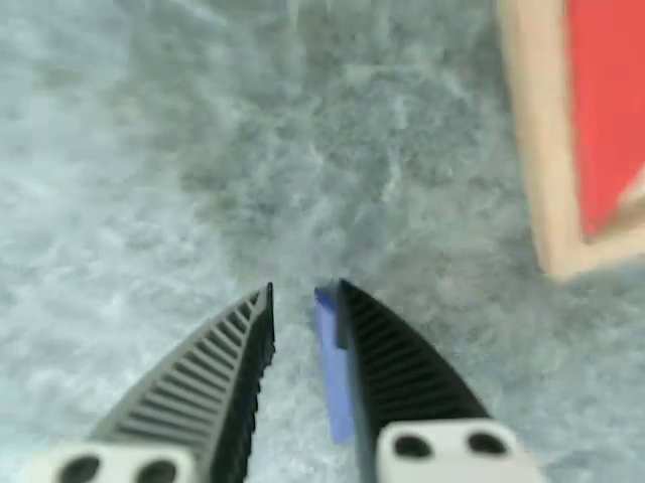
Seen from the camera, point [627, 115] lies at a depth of 11 centimeters.
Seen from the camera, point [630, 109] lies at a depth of 11 centimeters.
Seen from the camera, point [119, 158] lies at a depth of 11 centimeters.
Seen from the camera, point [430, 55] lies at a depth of 10 centimeters.
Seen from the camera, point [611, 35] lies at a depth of 10 centimeters.
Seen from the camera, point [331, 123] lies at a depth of 11 centimeters.
